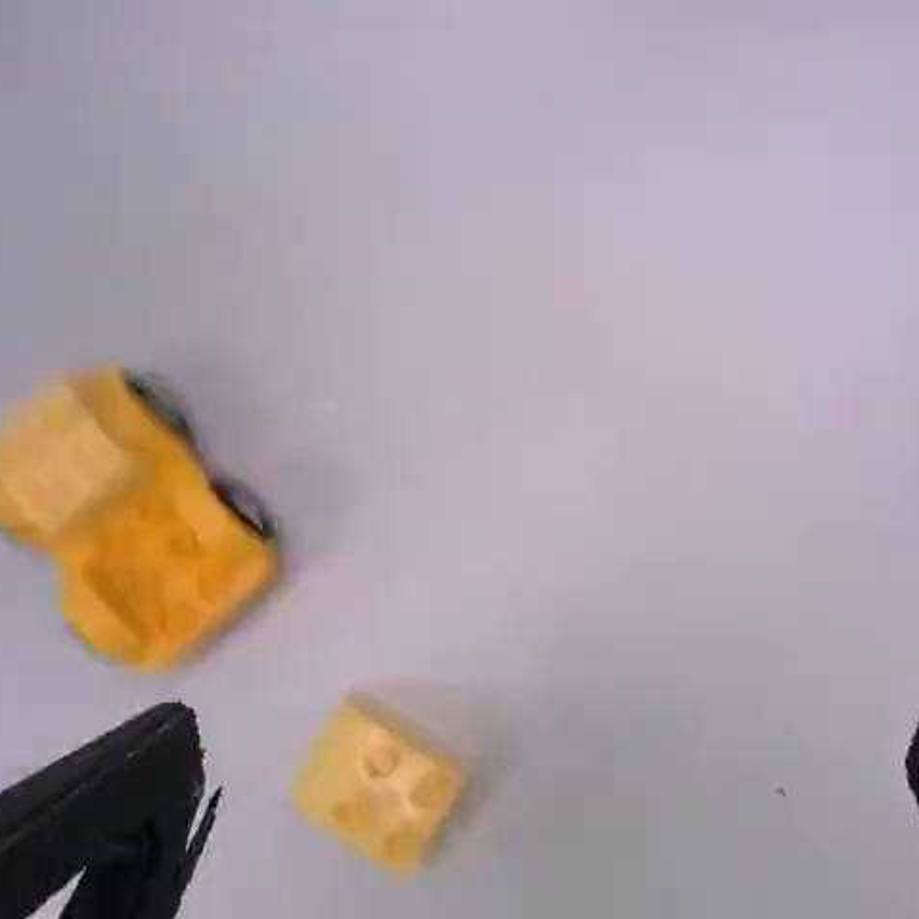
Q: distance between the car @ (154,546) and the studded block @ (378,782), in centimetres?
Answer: 9.9 centimetres
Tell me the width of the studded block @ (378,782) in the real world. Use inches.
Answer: 1.9 inches
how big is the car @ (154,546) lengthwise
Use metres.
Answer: 0.091 metres
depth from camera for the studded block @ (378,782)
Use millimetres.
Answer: 217 millimetres
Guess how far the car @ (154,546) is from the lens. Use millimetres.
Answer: 230 millimetres
